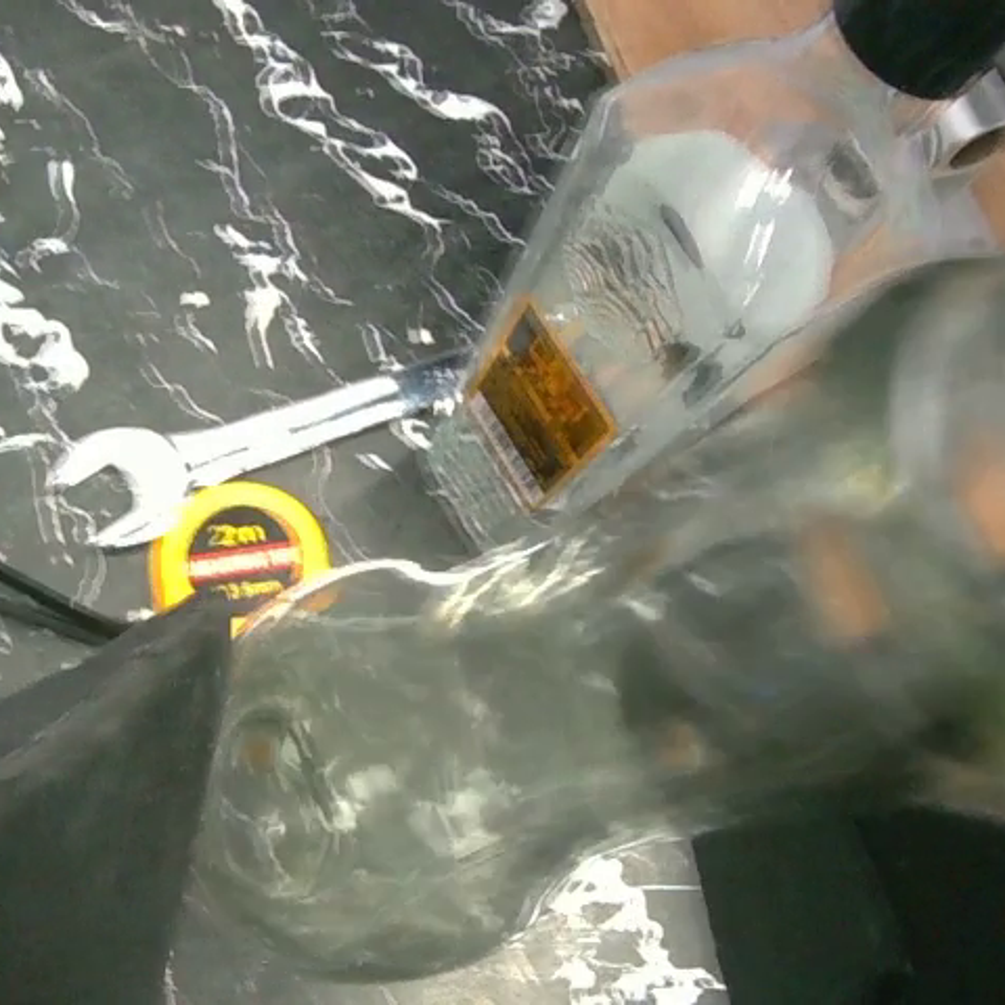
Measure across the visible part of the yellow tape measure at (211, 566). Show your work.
Real size: about 6.0 cm
Edge pixels: (155, 607), (302, 503)
Size in pixels = sqrt((302 - 155)^2 + (607 - 503)^2) = 180 px
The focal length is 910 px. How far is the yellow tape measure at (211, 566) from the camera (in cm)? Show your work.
Distance = focal length * real size / size in pixels = 910 * 6.0 / 180 = 30.3 cm
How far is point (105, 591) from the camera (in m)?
0.313
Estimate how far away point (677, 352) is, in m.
0.197
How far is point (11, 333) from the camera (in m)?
0.333
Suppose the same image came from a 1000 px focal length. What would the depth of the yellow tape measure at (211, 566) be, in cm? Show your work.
Distance = focal length * real size / size in pixels = 1000 * 6.0 / 180 = 33.3 cm
